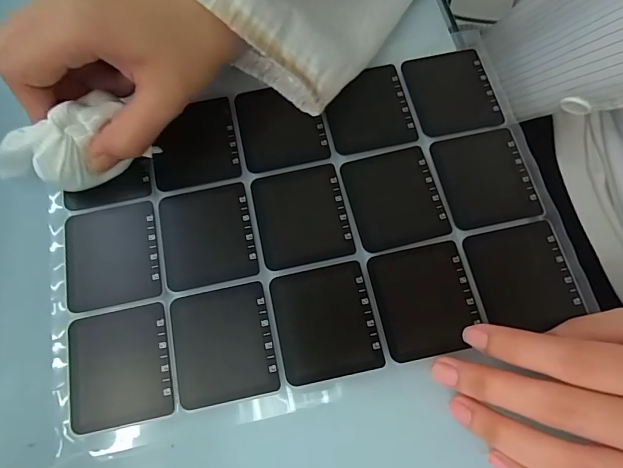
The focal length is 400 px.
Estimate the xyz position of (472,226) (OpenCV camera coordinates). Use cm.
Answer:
(8.8, -0.4, 22.2)

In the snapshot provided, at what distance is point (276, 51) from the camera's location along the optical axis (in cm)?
20.6

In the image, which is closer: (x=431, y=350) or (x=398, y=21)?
(x=431, y=350)

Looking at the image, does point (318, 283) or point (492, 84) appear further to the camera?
point (492, 84)

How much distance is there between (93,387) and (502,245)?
22.4 centimetres

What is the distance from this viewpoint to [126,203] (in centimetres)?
22.9

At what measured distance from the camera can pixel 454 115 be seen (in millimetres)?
245

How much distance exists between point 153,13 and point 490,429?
0.779ft

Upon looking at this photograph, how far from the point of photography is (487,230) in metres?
0.221

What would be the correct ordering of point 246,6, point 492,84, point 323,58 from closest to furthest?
point 246,6, point 323,58, point 492,84

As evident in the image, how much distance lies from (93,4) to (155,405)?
0.610 ft

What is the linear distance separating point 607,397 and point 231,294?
17.0 cm

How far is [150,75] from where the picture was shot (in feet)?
0.647

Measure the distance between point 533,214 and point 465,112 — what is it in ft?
0.236

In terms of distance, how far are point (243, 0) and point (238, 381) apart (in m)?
0.185

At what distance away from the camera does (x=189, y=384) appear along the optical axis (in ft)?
0.648

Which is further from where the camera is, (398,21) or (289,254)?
(398,21)

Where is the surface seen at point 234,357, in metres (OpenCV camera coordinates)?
(-0.039, 0.062, 0.202)

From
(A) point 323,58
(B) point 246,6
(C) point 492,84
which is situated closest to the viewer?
(B) point 246,6

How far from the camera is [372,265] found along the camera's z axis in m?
0.216

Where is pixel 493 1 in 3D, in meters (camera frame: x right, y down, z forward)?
(0.295, -0.377, 0.668)

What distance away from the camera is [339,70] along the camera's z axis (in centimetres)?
22.5

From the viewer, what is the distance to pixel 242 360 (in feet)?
0.662
